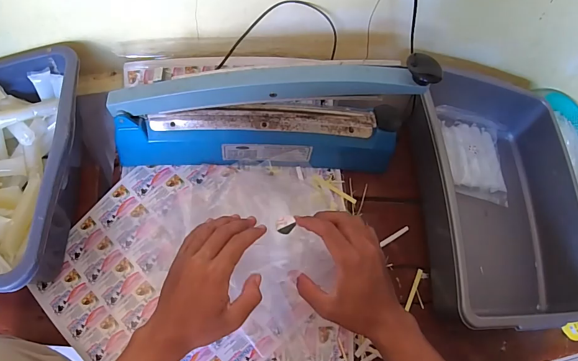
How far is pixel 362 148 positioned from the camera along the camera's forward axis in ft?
1.75

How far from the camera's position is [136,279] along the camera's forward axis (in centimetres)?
45.7

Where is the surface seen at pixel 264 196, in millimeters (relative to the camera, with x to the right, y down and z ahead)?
(-32, 21, 500)

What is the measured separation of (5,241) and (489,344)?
728 millimetres

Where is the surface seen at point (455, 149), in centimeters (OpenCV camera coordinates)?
(29.2, -6.6, 62.0)

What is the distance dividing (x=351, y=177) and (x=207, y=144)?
220mm

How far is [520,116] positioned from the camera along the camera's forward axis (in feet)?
2.08

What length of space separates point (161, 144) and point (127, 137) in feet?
0.16

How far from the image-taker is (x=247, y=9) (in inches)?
20.05

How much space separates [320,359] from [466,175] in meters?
0.39

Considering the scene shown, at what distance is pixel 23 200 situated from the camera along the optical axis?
0.41 metres

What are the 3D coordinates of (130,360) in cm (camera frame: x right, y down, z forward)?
(-15.3, 17.5, 31.9)

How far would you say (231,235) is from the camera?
403mm

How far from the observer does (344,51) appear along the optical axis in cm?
59.4

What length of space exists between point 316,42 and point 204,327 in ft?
1.46

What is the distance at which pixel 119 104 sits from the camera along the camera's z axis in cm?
44.6

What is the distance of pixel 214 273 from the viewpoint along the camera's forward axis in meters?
0.36

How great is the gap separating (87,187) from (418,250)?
20.03 inches
